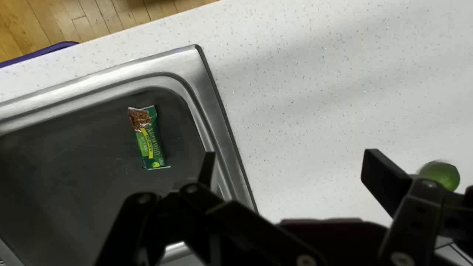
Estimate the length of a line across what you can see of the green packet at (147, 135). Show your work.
Actual size: about 13.0 cm
Edge pixels: (141, 108), (155, 168)
Apparent size = sqrt((155 - 141)^2 + (168 - 108)^2) = 62 px
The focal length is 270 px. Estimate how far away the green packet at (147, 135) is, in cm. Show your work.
Distance = focal length * actual size / apparent size = 270 * 13.0 / 62 = 56.6 cm
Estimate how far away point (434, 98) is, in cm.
46.3
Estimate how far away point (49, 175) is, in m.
0.54
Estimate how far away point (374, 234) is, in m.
0.09
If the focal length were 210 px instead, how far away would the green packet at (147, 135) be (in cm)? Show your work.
Distance = focal length * actual size / apparent size = 210 * 13.0 / 62 = 44.0 cm
